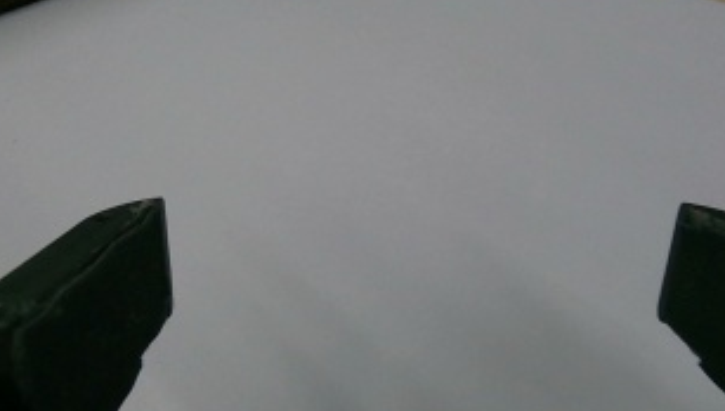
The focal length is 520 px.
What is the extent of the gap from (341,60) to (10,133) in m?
0.187

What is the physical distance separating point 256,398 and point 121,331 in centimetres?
11.5

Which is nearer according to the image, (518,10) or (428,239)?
(428,239)

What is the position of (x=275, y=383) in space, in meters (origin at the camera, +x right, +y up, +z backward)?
(-0.030, -0.062, -0.182)

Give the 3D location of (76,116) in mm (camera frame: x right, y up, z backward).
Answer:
(-158, 49, -281)

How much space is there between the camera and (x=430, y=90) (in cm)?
28.3

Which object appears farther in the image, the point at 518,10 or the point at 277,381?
the point at 518,10

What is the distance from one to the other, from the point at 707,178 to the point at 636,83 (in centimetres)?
7.2

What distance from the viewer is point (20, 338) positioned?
0.185 feet

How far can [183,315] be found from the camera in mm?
201

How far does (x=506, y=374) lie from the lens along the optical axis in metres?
0.181

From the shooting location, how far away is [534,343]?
18.7cm

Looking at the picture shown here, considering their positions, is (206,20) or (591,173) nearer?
(591,173)

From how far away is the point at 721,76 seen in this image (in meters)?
0.281

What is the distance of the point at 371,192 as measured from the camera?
23.7cm

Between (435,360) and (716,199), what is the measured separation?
149mm

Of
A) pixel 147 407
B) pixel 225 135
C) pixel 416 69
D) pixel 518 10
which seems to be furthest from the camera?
pixel 518 10

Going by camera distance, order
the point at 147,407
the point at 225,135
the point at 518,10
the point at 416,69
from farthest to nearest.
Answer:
the point at 518,10 > the point at 416,69 > the point at 225,135 > the point at 147,407

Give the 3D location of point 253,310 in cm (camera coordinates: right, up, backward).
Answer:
(-4.2, -4.0, -20.1)

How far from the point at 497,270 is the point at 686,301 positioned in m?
0.123

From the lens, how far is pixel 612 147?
24.9cm

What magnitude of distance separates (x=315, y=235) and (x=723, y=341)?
16.3cm

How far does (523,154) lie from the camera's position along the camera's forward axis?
0.816 ft
